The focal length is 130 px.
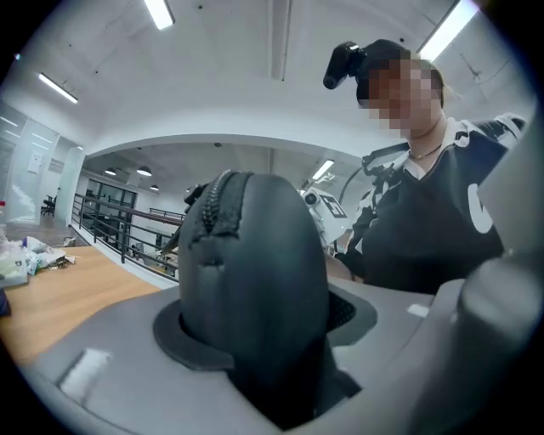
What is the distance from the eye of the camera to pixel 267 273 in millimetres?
69

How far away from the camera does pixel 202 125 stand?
147.3 centimetres

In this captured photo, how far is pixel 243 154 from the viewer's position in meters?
4.12

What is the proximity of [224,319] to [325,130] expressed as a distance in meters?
2.09

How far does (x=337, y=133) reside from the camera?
1519 millimetres

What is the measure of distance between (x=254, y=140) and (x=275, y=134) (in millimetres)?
290

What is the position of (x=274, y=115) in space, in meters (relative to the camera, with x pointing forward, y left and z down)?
(1.514, -0.073, -1.384)

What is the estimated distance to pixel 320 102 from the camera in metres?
1.54

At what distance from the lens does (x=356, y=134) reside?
152.4 cm

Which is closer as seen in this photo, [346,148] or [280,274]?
[280,274]

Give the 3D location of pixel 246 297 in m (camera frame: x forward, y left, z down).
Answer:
(0.066, 0.013, 0.048)

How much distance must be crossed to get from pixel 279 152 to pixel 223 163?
87.09 inches

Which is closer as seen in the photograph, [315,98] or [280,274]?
[280,274]

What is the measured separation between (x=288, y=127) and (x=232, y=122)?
0.76 metres

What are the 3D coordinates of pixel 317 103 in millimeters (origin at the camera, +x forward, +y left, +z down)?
(1538, -750, -1727)

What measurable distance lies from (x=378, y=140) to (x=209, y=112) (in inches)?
105.20

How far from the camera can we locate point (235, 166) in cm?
480.2

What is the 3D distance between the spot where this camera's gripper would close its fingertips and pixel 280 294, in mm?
42

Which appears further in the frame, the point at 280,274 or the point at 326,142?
the point at 326,142

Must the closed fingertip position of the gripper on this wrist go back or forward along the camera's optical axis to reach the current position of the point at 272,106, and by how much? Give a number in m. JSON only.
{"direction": "forward", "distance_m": 1.418}

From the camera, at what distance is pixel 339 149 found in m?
1.50

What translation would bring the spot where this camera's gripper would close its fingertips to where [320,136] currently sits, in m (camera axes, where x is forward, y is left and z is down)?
(1.399, -0.695, -1.118)

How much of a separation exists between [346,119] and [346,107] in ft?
0.90

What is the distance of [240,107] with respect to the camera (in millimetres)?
1517

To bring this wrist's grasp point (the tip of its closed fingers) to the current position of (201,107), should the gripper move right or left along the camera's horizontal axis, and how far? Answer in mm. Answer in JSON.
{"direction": "left", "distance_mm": 1051}
